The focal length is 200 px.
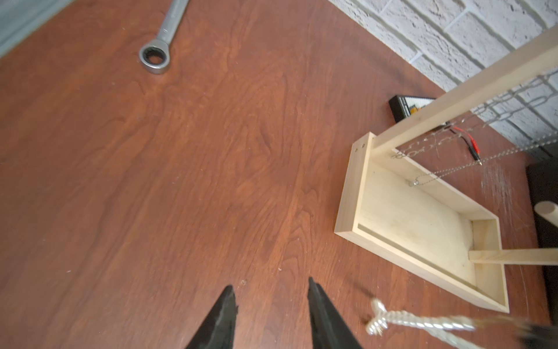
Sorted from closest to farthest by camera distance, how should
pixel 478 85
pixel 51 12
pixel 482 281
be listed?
pixel 478 85
pixel 51 12
pixel 482 281

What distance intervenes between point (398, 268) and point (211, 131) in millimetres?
326

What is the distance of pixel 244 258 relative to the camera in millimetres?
224

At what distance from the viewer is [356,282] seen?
264 millimetres

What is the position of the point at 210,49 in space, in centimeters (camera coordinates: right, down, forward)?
(-9.4, -17.9, 28.5)

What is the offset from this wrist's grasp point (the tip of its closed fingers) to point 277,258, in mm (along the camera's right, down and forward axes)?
(3, 38, 141)

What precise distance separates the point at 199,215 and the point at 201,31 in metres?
0.252

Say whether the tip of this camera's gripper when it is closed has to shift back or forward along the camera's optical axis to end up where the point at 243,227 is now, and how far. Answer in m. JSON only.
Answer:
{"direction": "forward", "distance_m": 0.138}

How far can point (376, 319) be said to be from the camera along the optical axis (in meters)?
0.259

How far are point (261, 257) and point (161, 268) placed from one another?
0.341 ft

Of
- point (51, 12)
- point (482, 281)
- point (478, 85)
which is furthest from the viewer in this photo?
point (482, 281)

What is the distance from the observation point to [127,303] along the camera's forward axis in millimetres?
179

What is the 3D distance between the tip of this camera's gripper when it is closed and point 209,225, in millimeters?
145

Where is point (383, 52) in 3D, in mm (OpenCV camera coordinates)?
(248, -272, 447)

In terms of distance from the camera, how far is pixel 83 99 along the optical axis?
0.695 feet

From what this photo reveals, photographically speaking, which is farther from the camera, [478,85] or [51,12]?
[51,12]

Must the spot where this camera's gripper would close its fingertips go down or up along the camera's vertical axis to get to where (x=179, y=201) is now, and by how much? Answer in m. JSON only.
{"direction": "up", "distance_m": 0.029}

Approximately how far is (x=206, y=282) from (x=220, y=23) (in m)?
0.342

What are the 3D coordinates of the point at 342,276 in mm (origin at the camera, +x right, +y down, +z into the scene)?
(90, 119, 260)

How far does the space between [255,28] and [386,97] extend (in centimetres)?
28.3

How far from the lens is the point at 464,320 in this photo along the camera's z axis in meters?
0.312

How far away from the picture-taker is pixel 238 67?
294 millimetres

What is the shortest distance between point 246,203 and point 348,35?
40.7cm

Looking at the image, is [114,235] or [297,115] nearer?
[114,235]

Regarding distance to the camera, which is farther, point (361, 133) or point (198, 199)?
point (361, 133)

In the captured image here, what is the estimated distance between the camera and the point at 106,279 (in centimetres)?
17.9

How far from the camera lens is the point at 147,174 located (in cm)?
21.3
